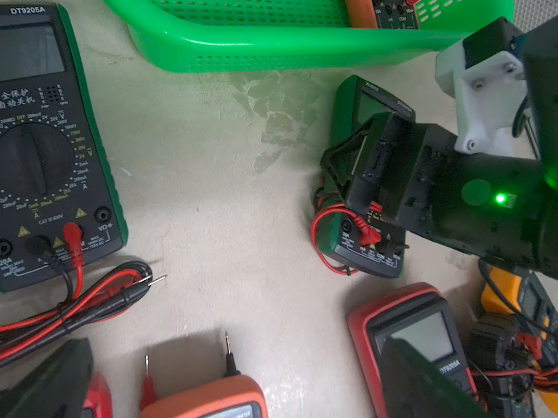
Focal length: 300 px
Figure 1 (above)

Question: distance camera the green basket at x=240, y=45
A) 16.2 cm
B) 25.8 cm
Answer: A)

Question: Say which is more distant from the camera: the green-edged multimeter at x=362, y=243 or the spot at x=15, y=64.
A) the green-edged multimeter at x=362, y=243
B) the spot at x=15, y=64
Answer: A)

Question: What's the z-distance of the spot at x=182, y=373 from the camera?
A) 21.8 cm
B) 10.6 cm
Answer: A)

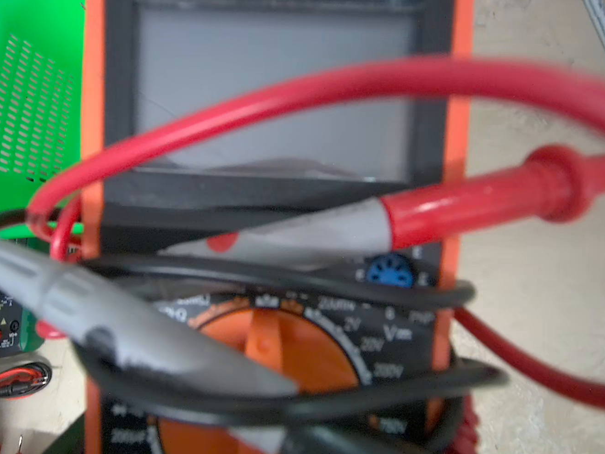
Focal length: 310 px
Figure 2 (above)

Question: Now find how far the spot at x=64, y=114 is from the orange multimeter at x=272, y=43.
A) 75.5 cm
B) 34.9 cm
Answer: B)

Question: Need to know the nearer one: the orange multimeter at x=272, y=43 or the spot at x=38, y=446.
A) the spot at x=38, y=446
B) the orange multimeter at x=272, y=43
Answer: B)

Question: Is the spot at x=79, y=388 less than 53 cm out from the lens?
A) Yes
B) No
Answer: A)

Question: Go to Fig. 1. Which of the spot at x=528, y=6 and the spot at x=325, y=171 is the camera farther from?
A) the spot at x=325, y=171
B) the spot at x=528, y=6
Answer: B)

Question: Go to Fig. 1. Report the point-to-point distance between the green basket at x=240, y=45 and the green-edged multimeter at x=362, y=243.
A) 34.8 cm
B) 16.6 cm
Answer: B)

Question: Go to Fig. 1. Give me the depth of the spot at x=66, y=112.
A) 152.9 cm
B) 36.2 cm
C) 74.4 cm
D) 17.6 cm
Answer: D)

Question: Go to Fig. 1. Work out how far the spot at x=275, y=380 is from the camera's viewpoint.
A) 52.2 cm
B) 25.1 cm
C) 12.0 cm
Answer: B)

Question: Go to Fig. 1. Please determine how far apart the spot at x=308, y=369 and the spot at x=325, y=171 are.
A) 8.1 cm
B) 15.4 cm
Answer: B)

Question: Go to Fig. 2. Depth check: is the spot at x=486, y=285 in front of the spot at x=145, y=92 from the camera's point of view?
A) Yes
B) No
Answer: B)

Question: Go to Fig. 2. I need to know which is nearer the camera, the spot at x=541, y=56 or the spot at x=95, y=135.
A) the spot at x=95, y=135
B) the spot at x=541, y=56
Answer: A)

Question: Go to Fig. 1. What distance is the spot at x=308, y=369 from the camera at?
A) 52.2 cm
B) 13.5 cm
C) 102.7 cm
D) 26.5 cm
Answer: D)

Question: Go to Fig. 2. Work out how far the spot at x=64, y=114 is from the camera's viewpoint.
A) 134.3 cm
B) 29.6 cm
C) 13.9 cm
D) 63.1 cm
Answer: B)

